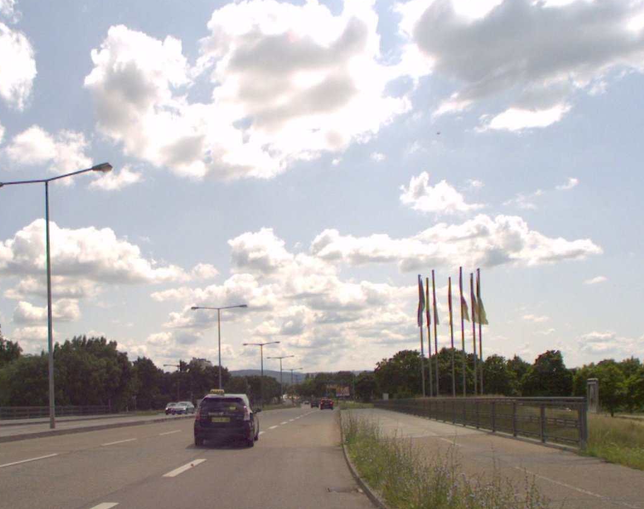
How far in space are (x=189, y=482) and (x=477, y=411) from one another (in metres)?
13.9

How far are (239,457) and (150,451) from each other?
266 cm

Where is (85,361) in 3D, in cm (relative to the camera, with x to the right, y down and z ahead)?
(-2592, 1085, 6041)

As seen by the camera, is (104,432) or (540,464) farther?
(104,432)

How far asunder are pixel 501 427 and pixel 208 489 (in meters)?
11.9

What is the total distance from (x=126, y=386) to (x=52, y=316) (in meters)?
49.2

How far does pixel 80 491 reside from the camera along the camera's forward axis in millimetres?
8182

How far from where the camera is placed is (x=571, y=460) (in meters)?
11.2

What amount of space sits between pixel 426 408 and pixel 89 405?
41566 millimetres

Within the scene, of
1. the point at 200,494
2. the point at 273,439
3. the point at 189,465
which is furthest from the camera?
the point at 273,439

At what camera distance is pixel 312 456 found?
548 inches

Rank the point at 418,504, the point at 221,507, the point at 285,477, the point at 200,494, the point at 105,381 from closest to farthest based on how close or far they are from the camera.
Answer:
the point at 418,504 → the point at 221,507 → the point at 200,494 → the point at 285,477 → the point at 105,381

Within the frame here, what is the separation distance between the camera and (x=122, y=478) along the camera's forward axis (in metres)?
9.67

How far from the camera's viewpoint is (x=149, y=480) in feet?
31.6

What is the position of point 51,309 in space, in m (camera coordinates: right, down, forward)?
(-10.84, 1.91, 22.10)

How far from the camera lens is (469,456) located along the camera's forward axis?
12557 mm

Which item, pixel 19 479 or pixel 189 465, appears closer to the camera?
pixel 19 479

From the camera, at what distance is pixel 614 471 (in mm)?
9837

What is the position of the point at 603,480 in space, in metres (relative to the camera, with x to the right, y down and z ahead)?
(3.98, 3.26, 9.17)

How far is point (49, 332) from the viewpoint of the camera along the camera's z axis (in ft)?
71.5

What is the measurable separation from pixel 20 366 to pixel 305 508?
6457cm

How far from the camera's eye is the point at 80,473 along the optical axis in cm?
1014

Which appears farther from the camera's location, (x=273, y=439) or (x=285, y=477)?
(x=273, y=439)
